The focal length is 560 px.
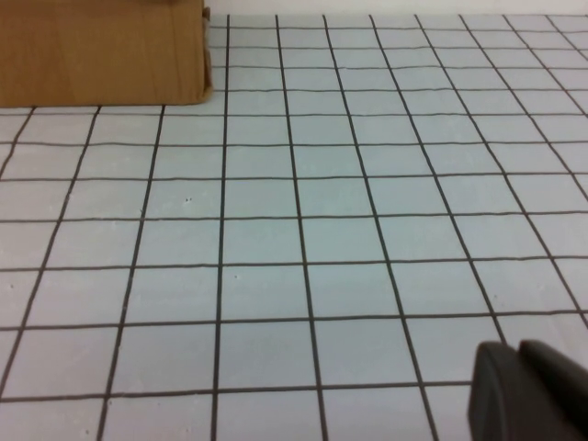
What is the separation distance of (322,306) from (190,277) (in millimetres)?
74

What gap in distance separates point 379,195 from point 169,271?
0.148 meters

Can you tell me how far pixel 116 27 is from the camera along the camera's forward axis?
383 millimetres

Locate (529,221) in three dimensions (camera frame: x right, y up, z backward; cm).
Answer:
(15.2, 0.7, -35.9)

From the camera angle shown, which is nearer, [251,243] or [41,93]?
[251,243]

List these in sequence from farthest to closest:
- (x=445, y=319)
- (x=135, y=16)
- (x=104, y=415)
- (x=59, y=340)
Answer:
(x=135, y=16), (x=445, y=319), (x=59, y=340), (x=104, y=415)

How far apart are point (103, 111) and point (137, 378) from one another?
0.239 metres

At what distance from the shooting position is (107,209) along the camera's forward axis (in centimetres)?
34.6

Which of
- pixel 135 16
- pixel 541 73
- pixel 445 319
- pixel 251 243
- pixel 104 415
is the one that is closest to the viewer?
pixel 104 415

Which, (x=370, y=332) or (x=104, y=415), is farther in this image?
(x=370, y=332)

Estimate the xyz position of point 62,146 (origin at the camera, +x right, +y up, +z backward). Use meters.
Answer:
(-0.160, 0.060, -0.390)

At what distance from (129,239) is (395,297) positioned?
0.517 feet

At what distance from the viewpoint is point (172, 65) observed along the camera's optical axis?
0.408 metres

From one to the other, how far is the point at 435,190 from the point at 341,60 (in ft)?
0.621

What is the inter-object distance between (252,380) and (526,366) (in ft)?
0.593

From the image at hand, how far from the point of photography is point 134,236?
33.0 cm

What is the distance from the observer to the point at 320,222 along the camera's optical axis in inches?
13.69

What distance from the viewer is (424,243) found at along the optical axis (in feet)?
1.116

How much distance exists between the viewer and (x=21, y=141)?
39.1cm

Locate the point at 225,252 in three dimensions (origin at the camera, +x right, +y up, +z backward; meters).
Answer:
(-0.039, -0.011, -0.325)

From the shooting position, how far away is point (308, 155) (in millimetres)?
399

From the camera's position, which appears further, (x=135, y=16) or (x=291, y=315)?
(x=135, y=16)

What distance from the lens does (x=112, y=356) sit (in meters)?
0.270
